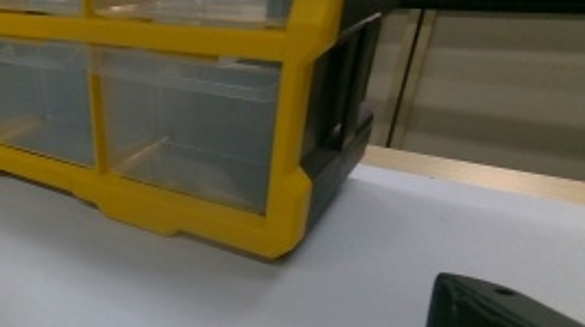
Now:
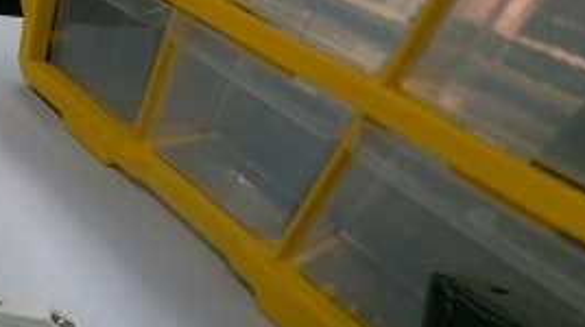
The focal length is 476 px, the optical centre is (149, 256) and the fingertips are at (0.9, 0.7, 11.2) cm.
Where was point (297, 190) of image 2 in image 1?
[90, 118]
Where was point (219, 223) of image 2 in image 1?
[57, 171]
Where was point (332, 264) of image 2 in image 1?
[155, 163]
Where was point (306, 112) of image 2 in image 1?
[55, 59]
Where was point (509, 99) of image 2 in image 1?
out of view
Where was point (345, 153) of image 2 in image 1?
[94, 75]
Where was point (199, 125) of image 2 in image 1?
[37, 113]
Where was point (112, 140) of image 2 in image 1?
out of view
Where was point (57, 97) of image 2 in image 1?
out of view
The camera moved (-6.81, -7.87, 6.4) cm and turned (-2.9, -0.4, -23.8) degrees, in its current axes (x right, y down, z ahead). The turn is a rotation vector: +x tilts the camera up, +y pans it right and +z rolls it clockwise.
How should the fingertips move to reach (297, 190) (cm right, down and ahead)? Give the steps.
In image 1: (90, 118)
Lens distortion: small
Corrected for the turn = (90, 118) rotated by (2.9, 0.4, 23.8) degrees = (159, 81)
Parallax in x = 159 - 297 = -138 px
Pixels from centre = 159 - 149 = 10 px
Depth = (focal length * move right - pixels from centre * move ahead) / parallax = (476 * (-6.81) - 10 * 6.4) / (-138) = (-3241.56 - 64) / (-138) = -3305.56 / (-138) = 24.0 cm
Right of the camera = (x - centre x) * depth / focal length = (297 - 149) * 24.0 / 476 = 7.5 cm
Down from the camera = (y - centre y) * depth / focal length = (190 - 256) * 24.0 / 476 = -3.3 cm
From the fingertips = (right, down, depth) - fingertips = (7.5, -3.3, 24.0) - (0.9, 0.7, 11.2) = (6.6, -4.0, 12.8) cm
Would the fingertips close on that exact spot? no
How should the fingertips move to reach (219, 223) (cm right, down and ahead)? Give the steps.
In image 1: (57, 171)
Lens distortion: small
Corrected for the turn = (57, 171) rotated by (2.9, 0.4, 23.8) degrees = (107, 117)
Parallax in x = 107 - 219 = -112 px
Pixels from centre = 107 - 149 = -42 px
Depth = (focal length * move right - pixels from centre * move ahead) / parallax = (476 * (-6.81) - (-42) * 6.4) / (-112) = (-3241.56 - (-268.8)) / (-112) = -2972.76 / (-112) = 26.5 cm
Right of the camera = (x - centre x) * depth / focal length = (219 - 149) * 26.5 / 476 = 3.9 cm
Down from the camera = (y - centre y) * depth / focal length = (223 - 256) * 26.5 / 476 = -1.8 cm
From the fingertips = (right, down, depth) - fingertips = (3.9, -1.8, 26.5) - (0.9, 0.7, 11.2) = (3.0, -2.5, 15.3) cm
Would the fingertips close on that exact spot? no
